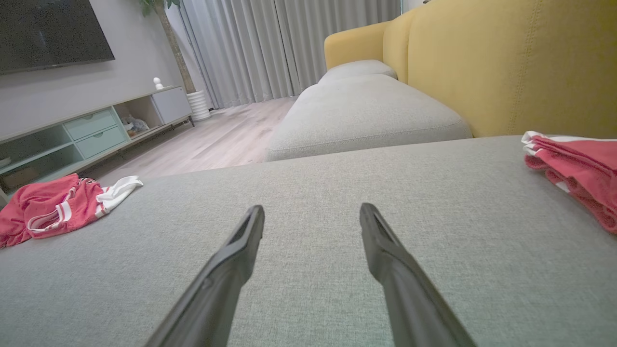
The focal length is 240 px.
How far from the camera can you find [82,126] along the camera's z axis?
1775mm

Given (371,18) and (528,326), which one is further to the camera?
(371,18)

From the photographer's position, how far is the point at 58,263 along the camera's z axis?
29.5 cm

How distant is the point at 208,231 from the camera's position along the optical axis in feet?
0.929

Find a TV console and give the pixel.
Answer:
(91,130)

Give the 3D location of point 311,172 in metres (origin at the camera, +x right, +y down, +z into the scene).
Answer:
(0.004, -0.032, 0.373)

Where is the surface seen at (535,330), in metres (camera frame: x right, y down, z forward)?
(0.141, 0.086, 0.140)

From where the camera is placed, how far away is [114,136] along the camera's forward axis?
201.1 centimetres

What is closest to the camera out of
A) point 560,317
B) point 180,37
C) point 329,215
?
point 560,317

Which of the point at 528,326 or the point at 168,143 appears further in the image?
the point at 168,143

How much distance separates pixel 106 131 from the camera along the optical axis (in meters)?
1.960

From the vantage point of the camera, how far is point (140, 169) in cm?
187.1

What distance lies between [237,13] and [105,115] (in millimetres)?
2356

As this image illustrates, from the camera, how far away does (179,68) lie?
3046mm

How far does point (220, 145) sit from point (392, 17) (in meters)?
2.781

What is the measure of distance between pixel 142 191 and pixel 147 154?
2.179 meters

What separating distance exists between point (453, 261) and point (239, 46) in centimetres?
408.5

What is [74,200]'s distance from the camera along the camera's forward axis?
41.3cm
